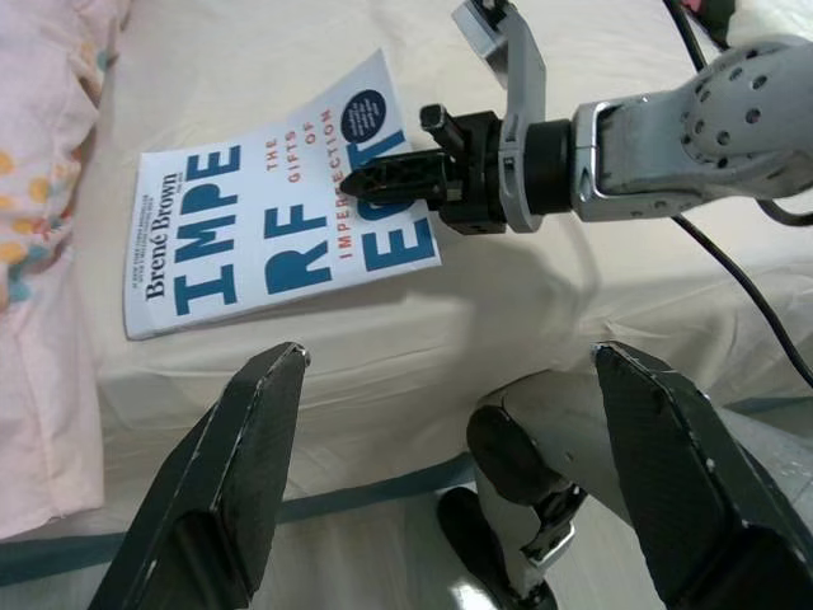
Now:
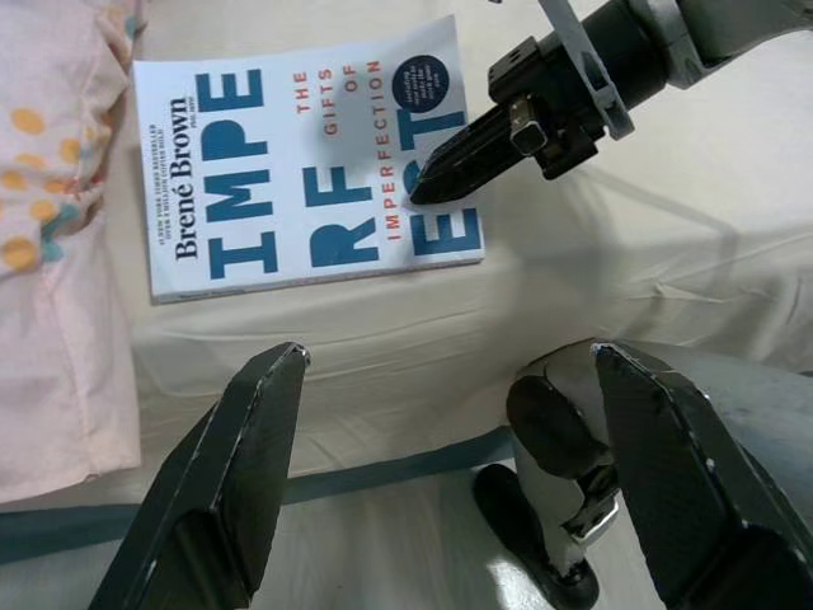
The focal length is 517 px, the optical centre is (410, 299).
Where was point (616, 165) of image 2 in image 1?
hidden
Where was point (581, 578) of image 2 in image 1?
[540, 600]
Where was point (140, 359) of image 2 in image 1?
[105, 395]
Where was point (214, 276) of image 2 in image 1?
[179, 312]
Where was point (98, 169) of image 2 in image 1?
[67, 206]
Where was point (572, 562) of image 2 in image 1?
[531, 584]
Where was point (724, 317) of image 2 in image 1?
[669, 351]
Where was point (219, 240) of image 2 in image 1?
[183, 278]
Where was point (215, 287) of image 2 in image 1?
[180, 323]
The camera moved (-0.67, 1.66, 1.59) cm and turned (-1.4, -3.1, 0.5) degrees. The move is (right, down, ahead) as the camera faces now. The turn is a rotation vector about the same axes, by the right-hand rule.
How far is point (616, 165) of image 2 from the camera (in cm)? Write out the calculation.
Same point in image 1: hidden, so can't triangulate
Estimated depth ≈ 38.1 cm
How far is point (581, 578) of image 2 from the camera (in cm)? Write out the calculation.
Same point in image 1: (540, 600)
Lens distortion: small
Without the rotation = (540, 600) rotated by (1.4, 3.1, -0.5) degrees = (571, 586)
Parallax in x = 571 − 581 = -10 px
Pixels from centre = 571 − 410 = 161 px
Depth = (focal length × move right − pixels from centre × move ahead) / parallax = (517 × (-0.67) − 161 × 1.59) / (-10) = (-346.39 − 255.99) / (-10) = -602.38 / (-10) = 60.2 cm
